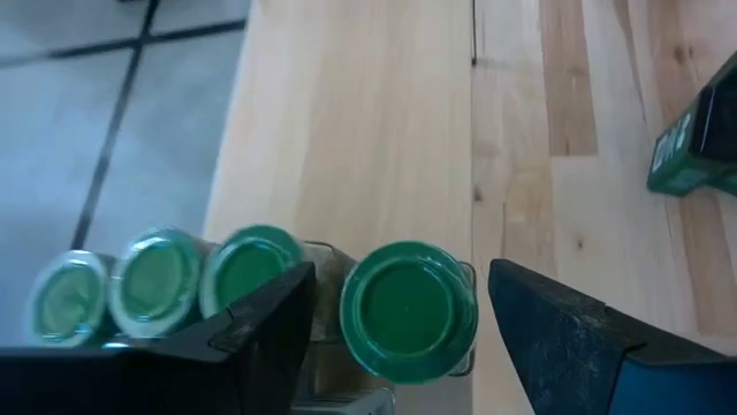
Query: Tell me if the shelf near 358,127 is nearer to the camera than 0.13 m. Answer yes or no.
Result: No
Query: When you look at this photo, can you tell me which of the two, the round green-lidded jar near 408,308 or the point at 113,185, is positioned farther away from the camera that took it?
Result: The point at 113,185
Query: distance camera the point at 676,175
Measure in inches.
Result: ~12.1 in
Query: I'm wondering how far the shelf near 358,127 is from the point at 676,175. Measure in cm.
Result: ~26.8 cm
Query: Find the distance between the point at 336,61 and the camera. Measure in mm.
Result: ~289 mm
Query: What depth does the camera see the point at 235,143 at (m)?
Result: ~0.294 m
